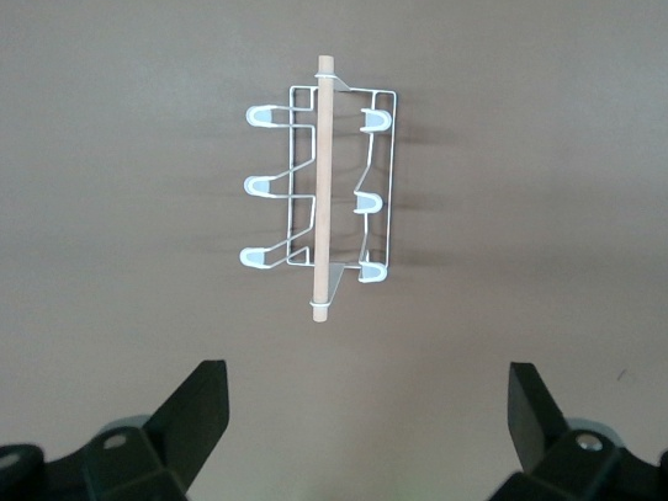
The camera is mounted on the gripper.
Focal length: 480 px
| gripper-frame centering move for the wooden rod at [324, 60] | 5.7 cm left, 17.4 cm up. |
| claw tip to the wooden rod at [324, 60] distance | 33.6 cm. |
